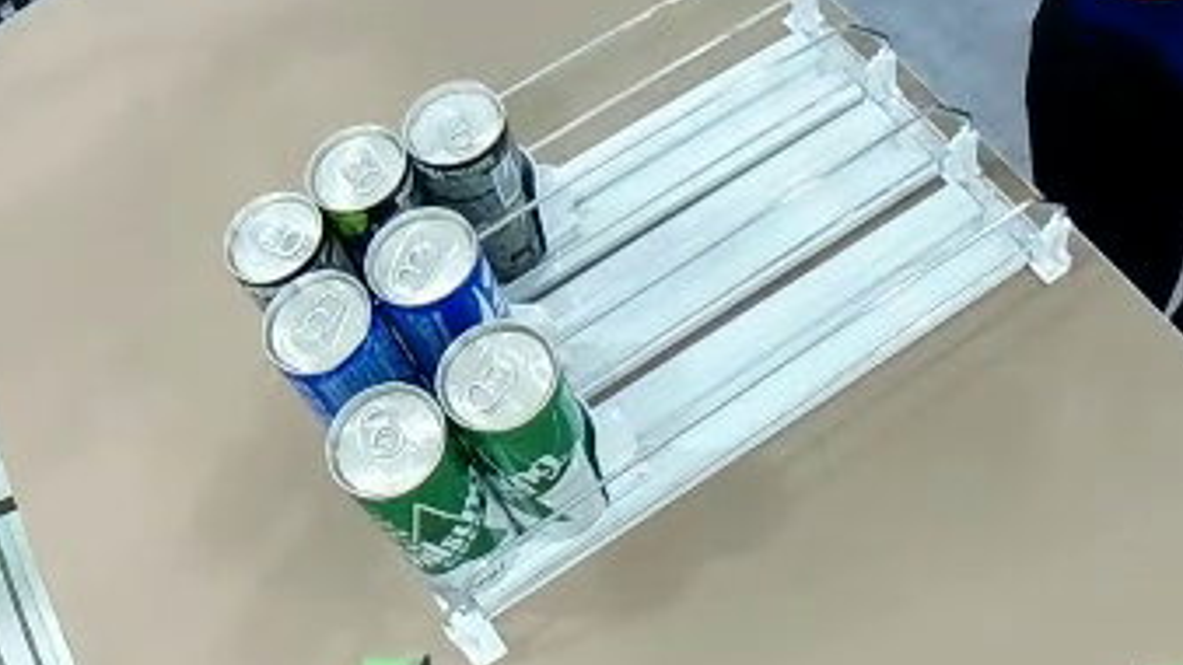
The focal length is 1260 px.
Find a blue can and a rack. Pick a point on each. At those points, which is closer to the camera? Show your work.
Blue can: pixel (428, 271), depth ~ 53.6 cm
Rack: pixel (771, 211), depth ~ 70.2 cm
Depths: 53.6 < 70.2
Answer: blue can
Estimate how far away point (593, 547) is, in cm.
61.5
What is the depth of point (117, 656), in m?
0.60
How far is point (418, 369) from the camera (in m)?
0.57
